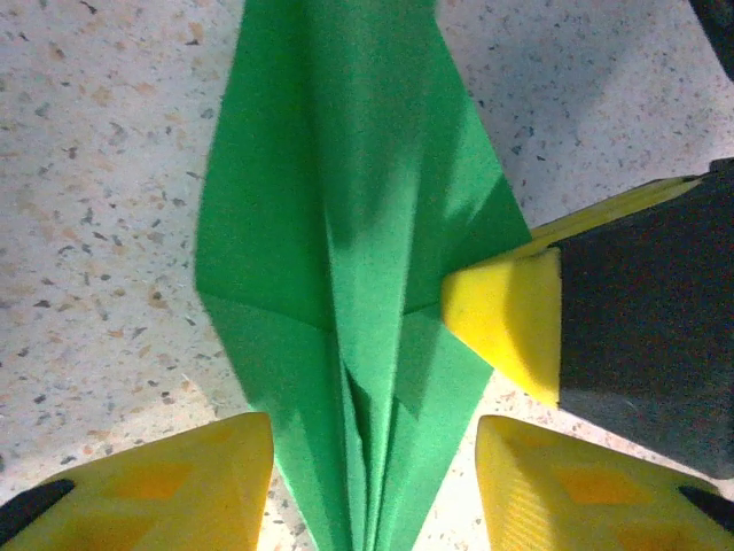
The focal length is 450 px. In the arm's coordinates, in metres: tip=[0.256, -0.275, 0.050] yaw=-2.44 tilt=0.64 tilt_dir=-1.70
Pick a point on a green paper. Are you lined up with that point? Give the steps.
Green paper: at (356, 188)
Where the gripper would land if lowered vertically: (317, 395)
Error right in the picture ≈ 0.006 m
Error up in the picture ≈ 0.054 m
Picture right, in the arm's axes = (cos(yaw), sin(yaw)) = (cos(-2.44), sin(-2.44)) = (-0.764, -0.645)
Picture up, in the arm's axes = (-sin(yaw), cos(yaw)) = (0.645, -0.764)
Move = error right * picture right + error up * picture up = 0.006 * (-0.764, -0.645) + 0.054 * (0.645, -0.764) = (0.030, -0.045) m
Goal = tip + move = (0.256, -0.275) + (0.030, -0.045) = (0.286, -0.320) m
Distance to move = sqrt(0.030^2 + (-0.045)^2) = 0.054 m
Lined up (within 0.02 m)? 0.054 >= 0.02, so no
